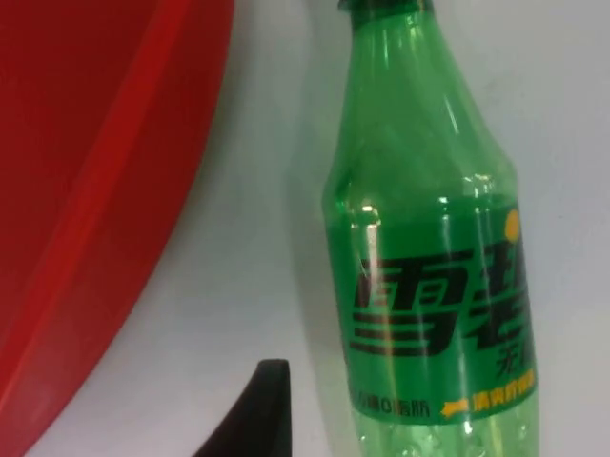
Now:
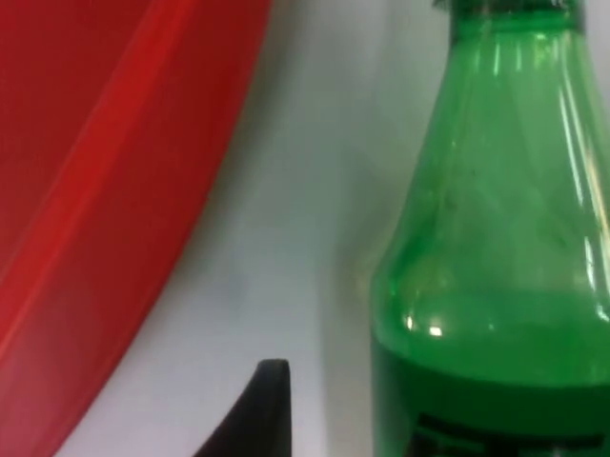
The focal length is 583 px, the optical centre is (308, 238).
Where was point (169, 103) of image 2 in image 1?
[170, 85]
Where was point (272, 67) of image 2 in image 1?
[238, 61]
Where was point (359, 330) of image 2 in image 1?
[322, 251]
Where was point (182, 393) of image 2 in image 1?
[193, 312]
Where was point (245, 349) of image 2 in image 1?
[238, 273]
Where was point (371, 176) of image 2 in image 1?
[318, 135]
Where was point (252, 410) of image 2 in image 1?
on the gripper
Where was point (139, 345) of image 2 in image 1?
[157, 277]
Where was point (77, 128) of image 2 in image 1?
[100, 115]
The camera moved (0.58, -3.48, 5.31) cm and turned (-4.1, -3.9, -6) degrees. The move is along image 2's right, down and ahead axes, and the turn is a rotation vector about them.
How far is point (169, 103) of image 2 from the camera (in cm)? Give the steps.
Same point in image 1: (170, 85)
Lens distortion: small
Without the rotation = (170, 85) rotated by (4.1, 3.9, 6) degrees = (228, 30)
Shift in y = 30 - 103 = -73 px
Pixels from centre = 30 - 238 = -208 px
Depth = (focal length · move down - pixels from centre · move ahead) / shift = (583 · (-3.48) - (-208) · 5.31) / (-73) = (-2028.84 - (-1104.48)) / (-73) = -924.36 / (-73) = 12.7 cm
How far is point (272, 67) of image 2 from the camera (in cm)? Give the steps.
Same point in image 1: (238, 61)
Lens distortion: small
Without the rotation = (238, 61) rotated by (4.1, 3.9, 6) degrees = (298, 11)
Shift in y = 11 - 67 = -56 px
Pixels from centre = 11 - 238 = -227 px
Depth = (focal length · move down - pixels from centre · move ahead) / shift = (583 · (-3.48) - (-227) · 5.31) / (-56) = (-2028.84 - (-1205.37)) / (-56) = -823.47 / (-56) = 14.7 cm
